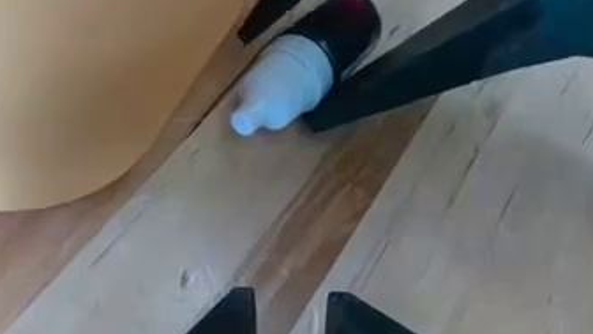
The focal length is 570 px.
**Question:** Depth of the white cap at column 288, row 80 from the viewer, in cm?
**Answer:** 13.1 cm

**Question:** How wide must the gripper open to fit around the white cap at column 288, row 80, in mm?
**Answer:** 16 mm

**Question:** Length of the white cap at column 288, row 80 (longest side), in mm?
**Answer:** 27 mm

